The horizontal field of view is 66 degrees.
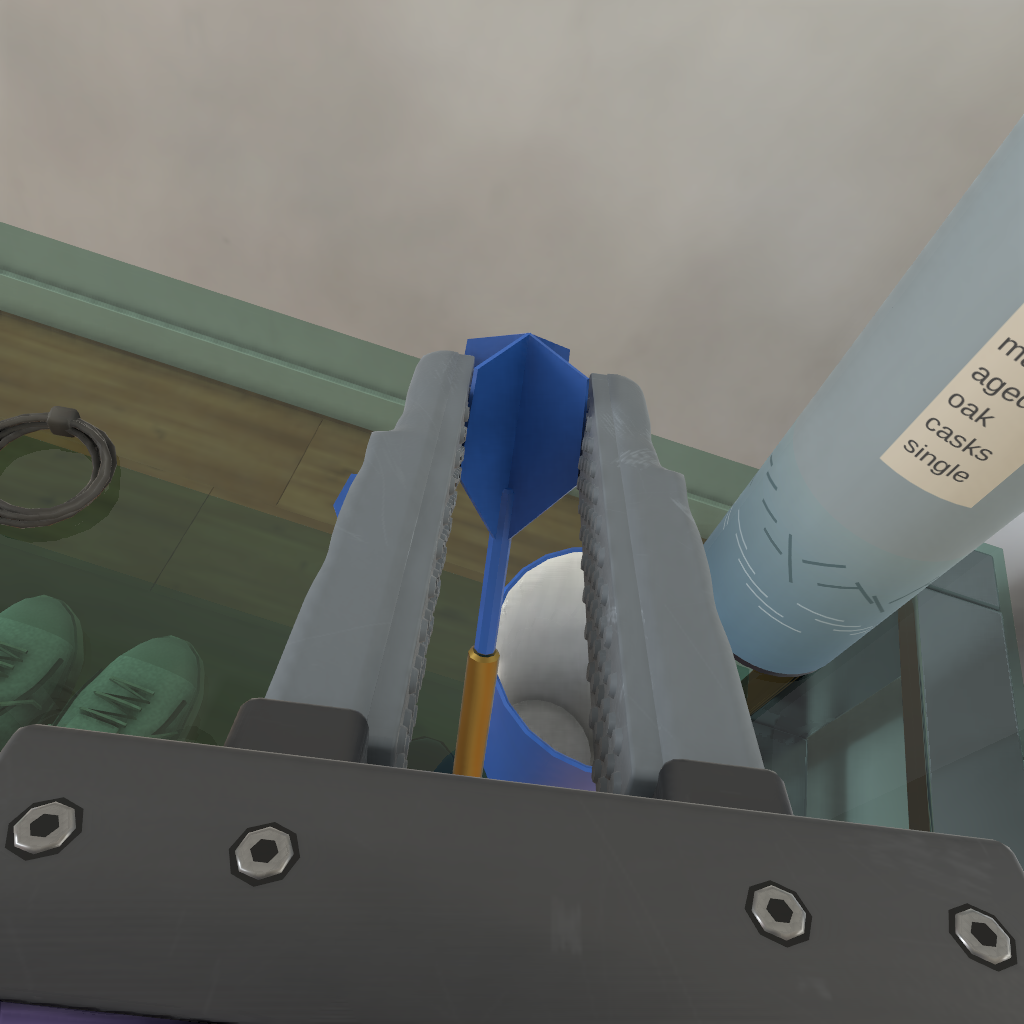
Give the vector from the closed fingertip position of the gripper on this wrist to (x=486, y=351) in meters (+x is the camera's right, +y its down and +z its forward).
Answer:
(-0.008, -0.009, -0.005)

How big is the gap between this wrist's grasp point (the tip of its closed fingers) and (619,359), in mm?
963

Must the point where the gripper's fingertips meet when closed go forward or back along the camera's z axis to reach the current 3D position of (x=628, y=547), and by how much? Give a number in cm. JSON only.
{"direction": "back", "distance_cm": 5.5}

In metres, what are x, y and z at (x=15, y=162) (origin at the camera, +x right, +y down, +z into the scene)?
(-0.681, -0.480, 1.087)

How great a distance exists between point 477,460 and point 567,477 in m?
0.02

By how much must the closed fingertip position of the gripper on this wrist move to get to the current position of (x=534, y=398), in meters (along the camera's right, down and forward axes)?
(0.001, 0.001, -0.009)

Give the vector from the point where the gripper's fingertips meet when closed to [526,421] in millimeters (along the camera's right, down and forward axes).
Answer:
(0, 5, -6)

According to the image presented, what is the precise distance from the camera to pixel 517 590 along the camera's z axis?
0.993ft

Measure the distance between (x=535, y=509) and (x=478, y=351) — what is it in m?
0.04

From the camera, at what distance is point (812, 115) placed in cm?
79.3

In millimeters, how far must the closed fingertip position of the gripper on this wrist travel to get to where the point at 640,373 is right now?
975

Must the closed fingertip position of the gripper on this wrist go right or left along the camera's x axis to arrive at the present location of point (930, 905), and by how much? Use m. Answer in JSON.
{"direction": "right", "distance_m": 0.028}

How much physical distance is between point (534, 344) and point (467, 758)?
0.10m

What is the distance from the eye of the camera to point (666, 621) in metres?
0.10

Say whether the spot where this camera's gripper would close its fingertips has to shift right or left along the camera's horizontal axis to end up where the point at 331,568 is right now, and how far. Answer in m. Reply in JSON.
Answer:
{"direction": "left", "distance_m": 0.026}

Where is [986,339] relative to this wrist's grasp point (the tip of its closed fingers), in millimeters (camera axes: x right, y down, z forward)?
(149, -32, 88)

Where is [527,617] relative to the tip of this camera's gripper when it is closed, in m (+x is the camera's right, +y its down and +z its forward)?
(0.003, 0.067, 0.163)

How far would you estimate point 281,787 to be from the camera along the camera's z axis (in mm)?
60

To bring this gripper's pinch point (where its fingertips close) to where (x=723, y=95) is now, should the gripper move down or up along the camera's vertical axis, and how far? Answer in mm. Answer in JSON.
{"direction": "up", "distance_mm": 397}

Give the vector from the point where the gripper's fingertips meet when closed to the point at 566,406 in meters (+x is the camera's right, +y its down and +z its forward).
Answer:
(0.007, 0.003, -0.013)
